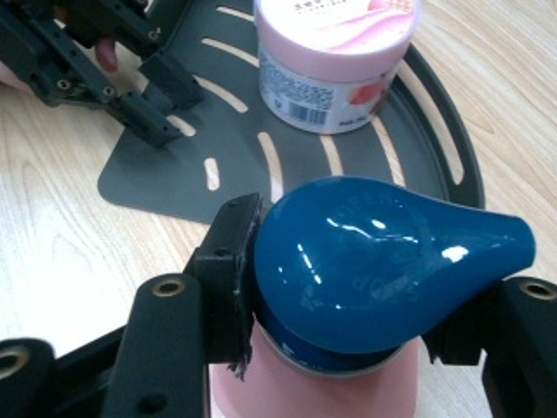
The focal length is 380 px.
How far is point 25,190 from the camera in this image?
23.4 cm

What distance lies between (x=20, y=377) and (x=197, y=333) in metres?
0.025

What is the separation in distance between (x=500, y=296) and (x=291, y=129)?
0.204 meters

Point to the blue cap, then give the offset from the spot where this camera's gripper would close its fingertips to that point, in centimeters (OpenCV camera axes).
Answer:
(375,262), offset (0.6, 0.2, -4.0)

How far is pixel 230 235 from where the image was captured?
8.6cm

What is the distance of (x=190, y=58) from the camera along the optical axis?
286mm

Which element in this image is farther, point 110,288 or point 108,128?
point 108,128

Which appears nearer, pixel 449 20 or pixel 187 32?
pixel 187 32

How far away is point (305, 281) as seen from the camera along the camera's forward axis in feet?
0.242

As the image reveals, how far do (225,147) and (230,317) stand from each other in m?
0.186

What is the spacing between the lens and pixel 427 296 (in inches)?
2.79

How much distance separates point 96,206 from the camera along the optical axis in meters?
0.230

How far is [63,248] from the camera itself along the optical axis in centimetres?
21.8

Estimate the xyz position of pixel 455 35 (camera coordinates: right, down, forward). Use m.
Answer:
(0.150, -0.147, 0.313)

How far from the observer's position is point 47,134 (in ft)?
0.828

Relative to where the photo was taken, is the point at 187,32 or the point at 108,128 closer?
the point at 108,128

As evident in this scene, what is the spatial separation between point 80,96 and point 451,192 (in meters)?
0.219

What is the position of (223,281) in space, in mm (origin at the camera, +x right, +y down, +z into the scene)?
(-11, 15, 78)
